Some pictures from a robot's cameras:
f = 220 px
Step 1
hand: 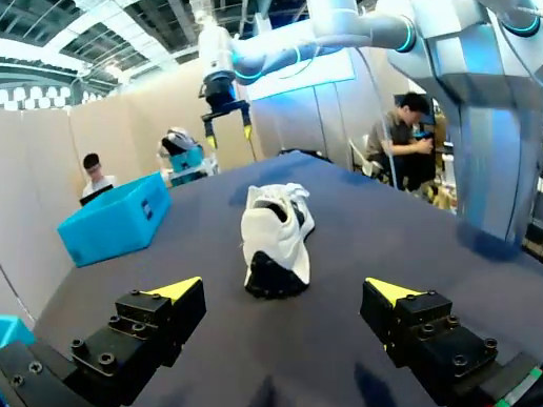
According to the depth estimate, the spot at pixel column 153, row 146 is 2397 mm from the camera.
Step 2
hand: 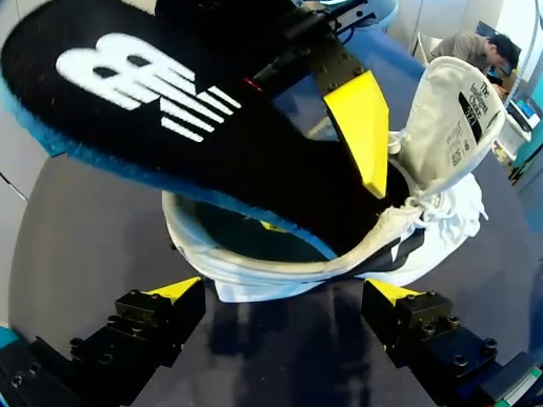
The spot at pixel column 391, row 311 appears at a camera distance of 73 mm.
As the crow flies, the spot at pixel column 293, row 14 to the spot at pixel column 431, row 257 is 204 mm.
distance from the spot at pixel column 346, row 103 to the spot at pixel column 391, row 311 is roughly 84 mm
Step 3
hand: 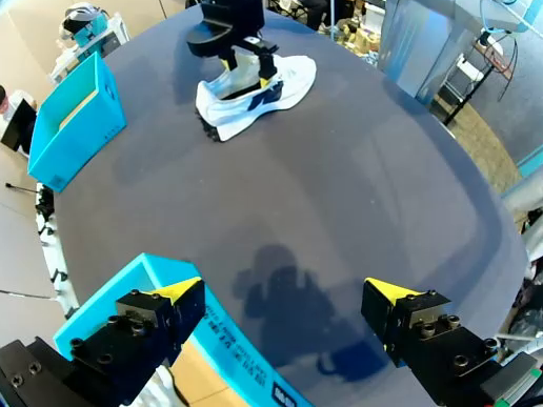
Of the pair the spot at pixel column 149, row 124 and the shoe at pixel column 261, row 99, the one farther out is the spot at pixel column 149, row 124.
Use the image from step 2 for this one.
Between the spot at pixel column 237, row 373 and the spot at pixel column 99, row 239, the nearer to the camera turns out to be the spot at pixel column 237, row 373.
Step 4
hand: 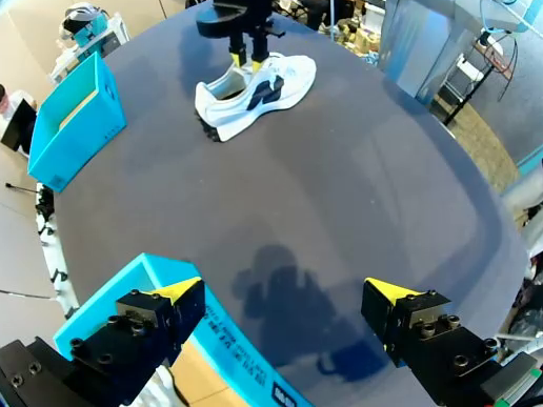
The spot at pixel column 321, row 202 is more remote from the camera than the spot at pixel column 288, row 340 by 70 mm.
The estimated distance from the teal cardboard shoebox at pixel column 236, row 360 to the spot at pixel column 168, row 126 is 478 mm.
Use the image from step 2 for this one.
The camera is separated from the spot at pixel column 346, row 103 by 73 mm.
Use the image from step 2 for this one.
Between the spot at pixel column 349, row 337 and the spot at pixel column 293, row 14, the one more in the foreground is the spot at pixel column 293, row 14.
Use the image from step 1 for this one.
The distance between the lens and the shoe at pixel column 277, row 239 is 260 mm.
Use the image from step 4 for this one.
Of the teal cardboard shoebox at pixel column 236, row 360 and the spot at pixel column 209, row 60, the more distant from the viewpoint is the spot at pixel column 209, row 60.
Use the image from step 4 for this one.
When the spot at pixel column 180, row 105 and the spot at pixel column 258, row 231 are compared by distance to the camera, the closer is the spot at pixel column 258, row 231.
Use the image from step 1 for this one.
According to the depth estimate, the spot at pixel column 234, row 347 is 218 mm from the camera.
